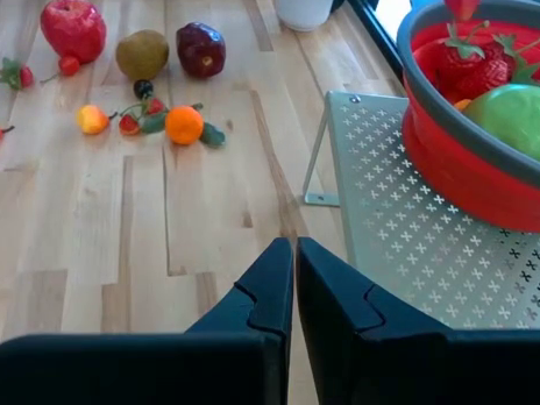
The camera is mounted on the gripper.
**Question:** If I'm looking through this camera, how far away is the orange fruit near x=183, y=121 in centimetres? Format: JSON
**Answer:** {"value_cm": 42.5}

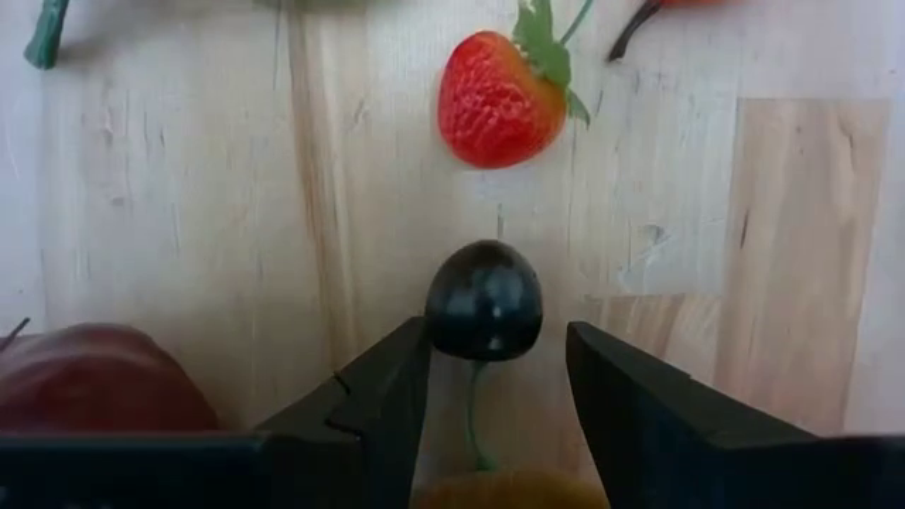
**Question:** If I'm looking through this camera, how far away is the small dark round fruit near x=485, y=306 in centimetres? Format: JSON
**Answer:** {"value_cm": 9.2}

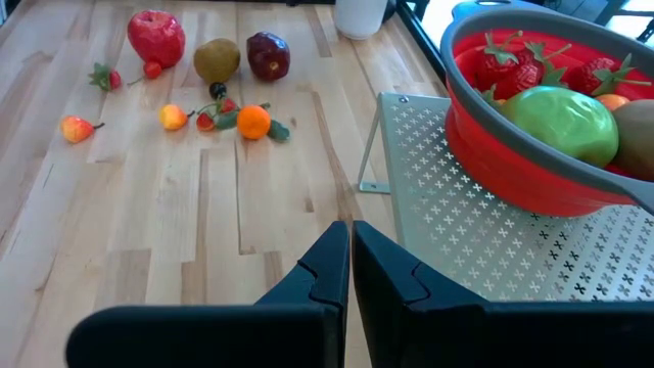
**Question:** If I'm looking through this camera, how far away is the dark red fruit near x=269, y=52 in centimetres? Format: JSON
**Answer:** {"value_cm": 48.6}

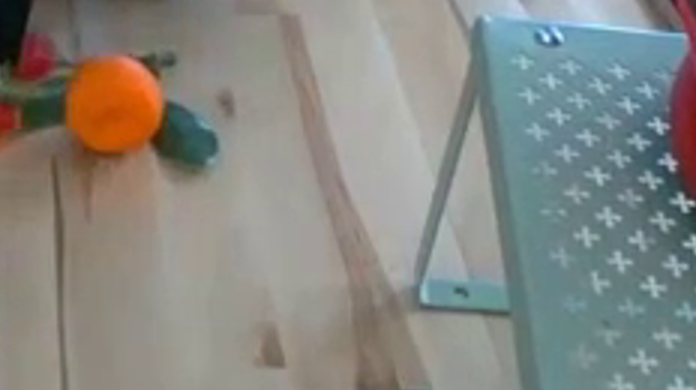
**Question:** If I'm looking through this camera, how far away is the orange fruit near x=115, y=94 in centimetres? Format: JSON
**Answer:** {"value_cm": 42.5}

